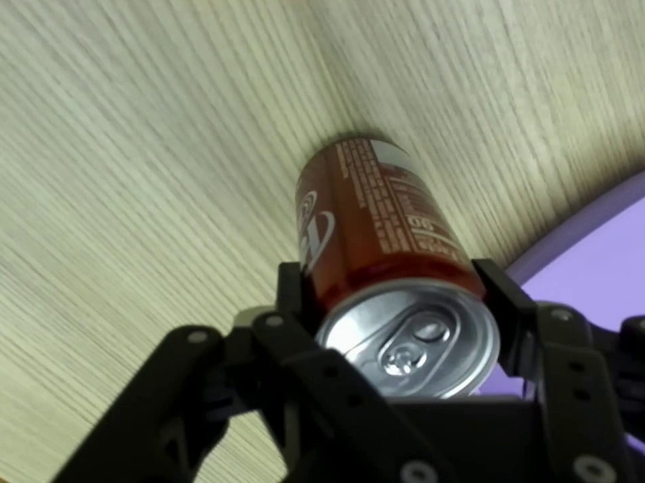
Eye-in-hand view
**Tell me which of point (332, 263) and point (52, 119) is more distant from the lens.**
Between point (332, 263) and point (52, 119), the one lying at greater depth is point (52, 119).

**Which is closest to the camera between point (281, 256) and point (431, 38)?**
Between point (281, 256) and point (431, 38), the one that comes first in depth is point (431, 38).

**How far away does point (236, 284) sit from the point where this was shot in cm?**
Relative to the camera, point (236, 284) sits at a depth of 26 centimetres.

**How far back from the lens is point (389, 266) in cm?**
Relative to the camera, point (389, 266) sits at a depth of 14 centimetres.

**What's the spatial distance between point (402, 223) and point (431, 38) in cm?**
The distance separating point (402, 223) and point (431, 38) is roughly 9 centimetres.

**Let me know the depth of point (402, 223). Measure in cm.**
Seen from the camera, point (402, 223) lies at a depth of 15 centimetres.

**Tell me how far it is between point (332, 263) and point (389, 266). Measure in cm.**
Measured in 3D, the distance from point (332, 263) to point (389, 266) is 2 centimetres.

